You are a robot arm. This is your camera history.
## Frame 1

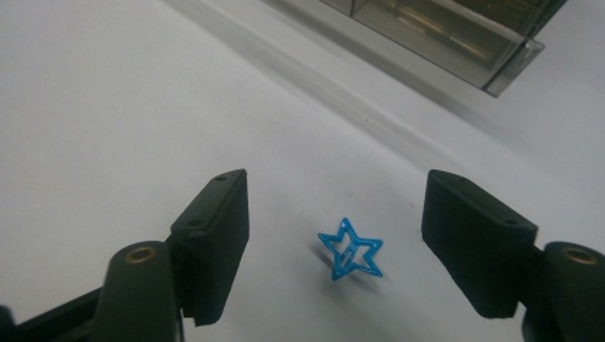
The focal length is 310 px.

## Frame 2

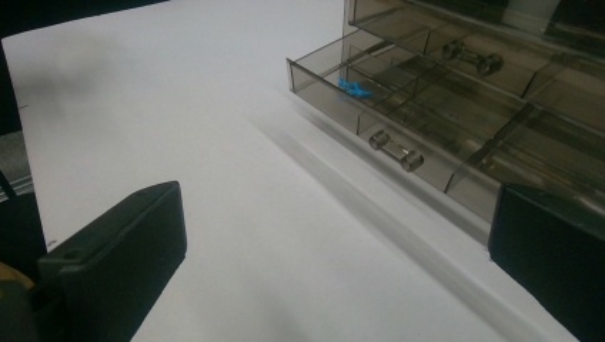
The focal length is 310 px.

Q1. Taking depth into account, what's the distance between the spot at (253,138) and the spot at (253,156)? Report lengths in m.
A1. 0.022

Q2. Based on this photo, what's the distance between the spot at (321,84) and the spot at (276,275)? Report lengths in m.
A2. 0.133

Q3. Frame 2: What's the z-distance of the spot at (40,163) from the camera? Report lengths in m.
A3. 0.259

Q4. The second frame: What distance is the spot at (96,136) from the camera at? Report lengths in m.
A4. 0.282

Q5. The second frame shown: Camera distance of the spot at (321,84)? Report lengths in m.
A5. 0.221

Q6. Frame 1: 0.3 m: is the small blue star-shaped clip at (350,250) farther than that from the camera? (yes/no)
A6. no

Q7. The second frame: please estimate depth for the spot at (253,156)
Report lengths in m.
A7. 0.259

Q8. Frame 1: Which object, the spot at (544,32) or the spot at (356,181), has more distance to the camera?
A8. spot at (544,32)

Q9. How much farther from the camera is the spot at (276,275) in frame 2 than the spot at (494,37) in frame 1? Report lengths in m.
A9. 0.070

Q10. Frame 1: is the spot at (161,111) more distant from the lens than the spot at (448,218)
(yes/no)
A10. yes

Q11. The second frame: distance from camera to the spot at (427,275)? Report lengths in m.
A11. 0.184

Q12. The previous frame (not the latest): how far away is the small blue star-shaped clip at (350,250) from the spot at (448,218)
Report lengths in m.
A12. 0.059

